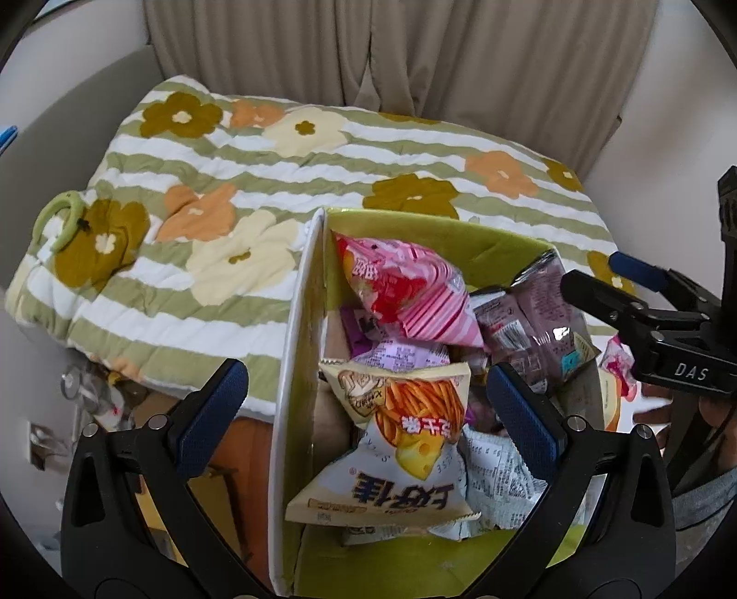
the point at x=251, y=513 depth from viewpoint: 56.4 centimeters
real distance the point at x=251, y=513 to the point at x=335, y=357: 70.8 centimeters
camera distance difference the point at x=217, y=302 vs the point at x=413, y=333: 31.1 centimeters
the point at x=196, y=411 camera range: 6.8 centimeters
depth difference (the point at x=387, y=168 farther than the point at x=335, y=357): 50.7 centimeters
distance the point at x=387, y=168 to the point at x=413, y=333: 71.3 centimeters
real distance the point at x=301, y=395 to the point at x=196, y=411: 13.5 centimeters
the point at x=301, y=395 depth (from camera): 19.6 centimeters
